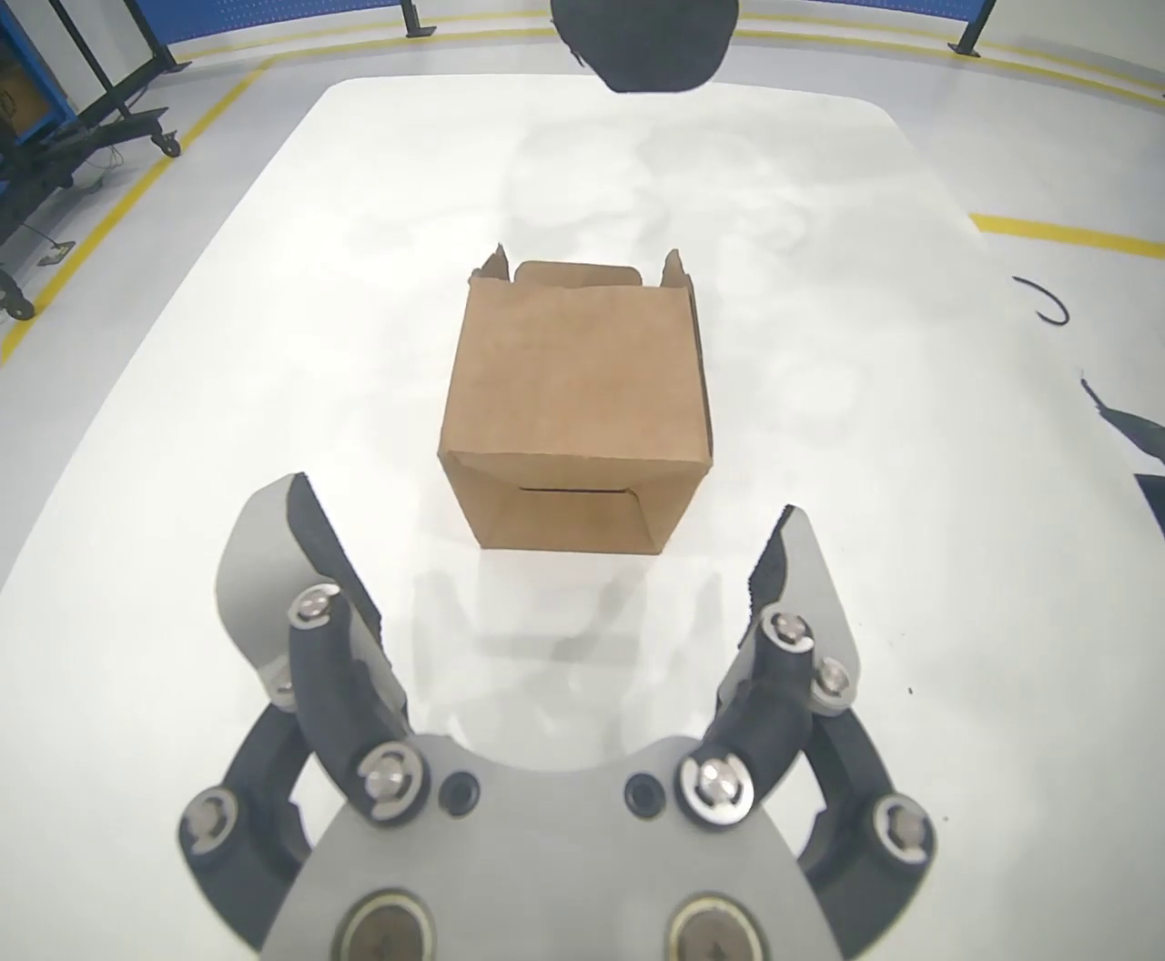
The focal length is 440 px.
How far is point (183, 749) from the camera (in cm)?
15.5
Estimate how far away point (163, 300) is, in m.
1.223
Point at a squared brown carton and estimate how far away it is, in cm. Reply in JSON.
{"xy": [576, 431], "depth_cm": 12.5}
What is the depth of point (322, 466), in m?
0.216
